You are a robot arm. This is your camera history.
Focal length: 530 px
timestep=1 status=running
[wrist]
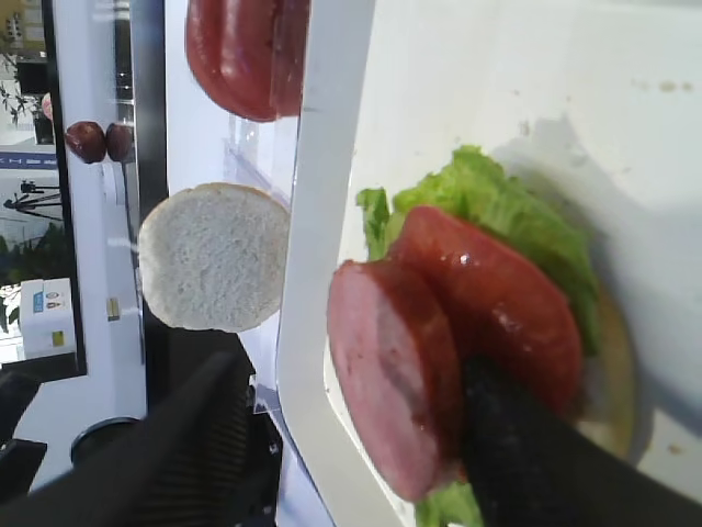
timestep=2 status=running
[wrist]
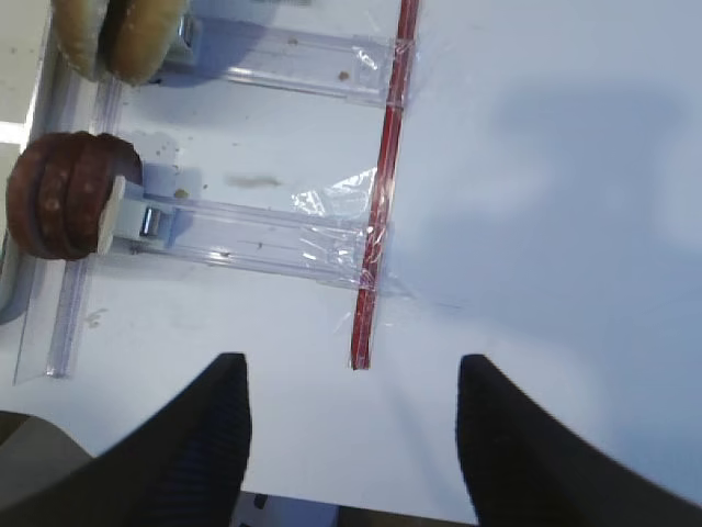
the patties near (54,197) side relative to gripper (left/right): Left
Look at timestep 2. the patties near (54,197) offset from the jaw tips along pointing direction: 14.2cm
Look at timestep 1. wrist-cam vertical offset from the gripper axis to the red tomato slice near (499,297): Up 1.9cm
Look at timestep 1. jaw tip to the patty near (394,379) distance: 1.0cm
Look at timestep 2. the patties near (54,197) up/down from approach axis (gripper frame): Up 0.4cm
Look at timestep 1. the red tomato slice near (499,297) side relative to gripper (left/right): Right
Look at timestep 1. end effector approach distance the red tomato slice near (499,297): 1.0cm
